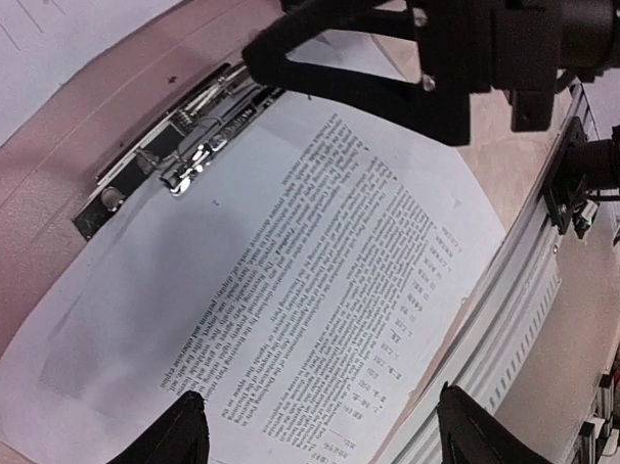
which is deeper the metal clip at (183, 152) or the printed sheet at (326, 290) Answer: the printed sheet
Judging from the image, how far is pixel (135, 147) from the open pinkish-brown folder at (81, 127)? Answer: 27 mm
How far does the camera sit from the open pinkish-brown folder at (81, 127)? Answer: 128 mm
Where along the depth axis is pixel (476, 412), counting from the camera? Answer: 74 mm
